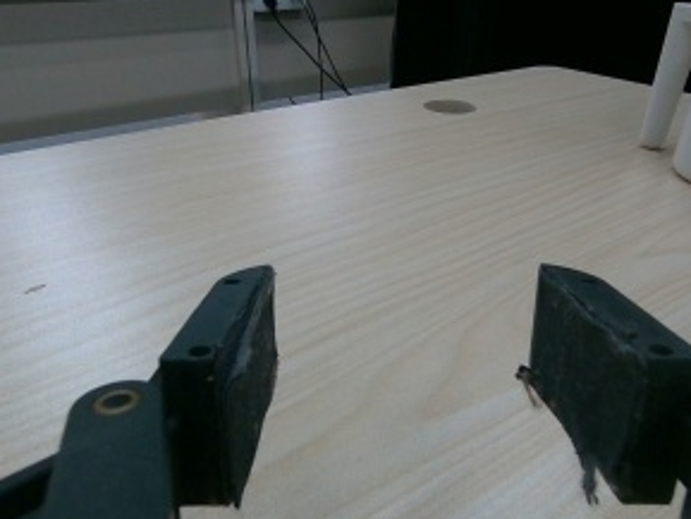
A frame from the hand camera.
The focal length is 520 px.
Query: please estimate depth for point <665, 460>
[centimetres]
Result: About 7.0 centimetres
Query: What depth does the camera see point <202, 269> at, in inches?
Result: About 9.5 inches
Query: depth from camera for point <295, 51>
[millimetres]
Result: About 1640 millimetres
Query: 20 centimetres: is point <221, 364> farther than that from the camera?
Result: No
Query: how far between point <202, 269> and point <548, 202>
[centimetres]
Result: About 20.2 centimetres
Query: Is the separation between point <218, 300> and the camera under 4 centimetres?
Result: No
